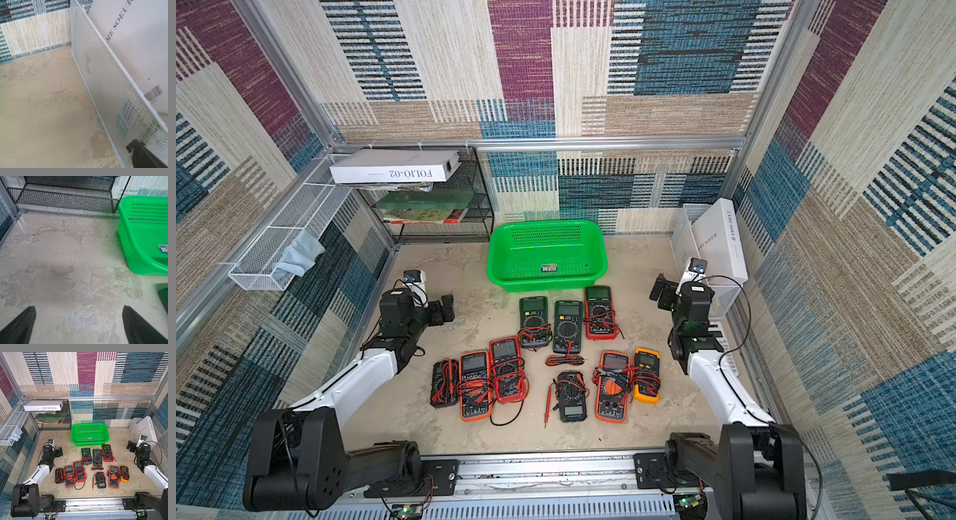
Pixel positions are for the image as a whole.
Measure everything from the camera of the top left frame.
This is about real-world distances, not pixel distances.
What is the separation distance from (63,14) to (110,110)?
1.093 feet

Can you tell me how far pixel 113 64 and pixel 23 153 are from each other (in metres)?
0.23

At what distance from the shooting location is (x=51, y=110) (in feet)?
1.13

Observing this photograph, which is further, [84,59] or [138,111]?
[84,59]

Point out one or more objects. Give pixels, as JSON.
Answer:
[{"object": "white mesh tray", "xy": [113, 86]}]

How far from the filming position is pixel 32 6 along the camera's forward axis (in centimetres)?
40.1

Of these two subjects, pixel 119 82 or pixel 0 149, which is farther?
pixel 0 149

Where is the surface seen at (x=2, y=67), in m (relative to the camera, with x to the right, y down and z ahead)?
(-0.258, -0.049, 0.430)

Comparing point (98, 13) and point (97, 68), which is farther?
point (98, 13)

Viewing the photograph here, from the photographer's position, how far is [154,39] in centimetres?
19.1

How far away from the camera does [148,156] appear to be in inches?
3.61

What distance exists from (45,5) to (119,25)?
0.27 m

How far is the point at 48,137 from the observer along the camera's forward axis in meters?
0.31

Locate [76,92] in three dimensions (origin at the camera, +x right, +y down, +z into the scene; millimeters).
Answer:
(-21, 19, 376)

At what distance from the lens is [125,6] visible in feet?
0.75

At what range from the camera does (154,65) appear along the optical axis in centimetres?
19.4

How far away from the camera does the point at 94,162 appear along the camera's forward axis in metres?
0.28

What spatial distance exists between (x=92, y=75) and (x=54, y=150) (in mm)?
153
